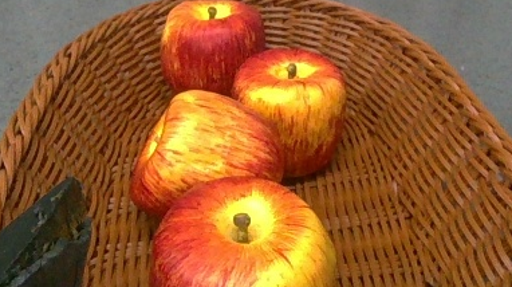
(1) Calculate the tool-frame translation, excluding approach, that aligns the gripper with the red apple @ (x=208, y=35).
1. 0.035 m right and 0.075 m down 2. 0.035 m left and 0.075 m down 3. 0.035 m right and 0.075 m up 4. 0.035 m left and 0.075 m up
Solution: 2. 0.035 m left and 0.075 m down
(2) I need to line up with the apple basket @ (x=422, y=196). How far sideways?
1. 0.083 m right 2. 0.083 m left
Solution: 1. 0.083 m right
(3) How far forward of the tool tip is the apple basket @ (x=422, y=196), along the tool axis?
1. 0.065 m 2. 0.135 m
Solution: 2. 0.135 m
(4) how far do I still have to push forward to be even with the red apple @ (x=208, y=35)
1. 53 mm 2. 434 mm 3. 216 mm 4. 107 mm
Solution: 3. 216 mm
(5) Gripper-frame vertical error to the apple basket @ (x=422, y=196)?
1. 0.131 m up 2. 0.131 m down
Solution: 2. 0.131 m down
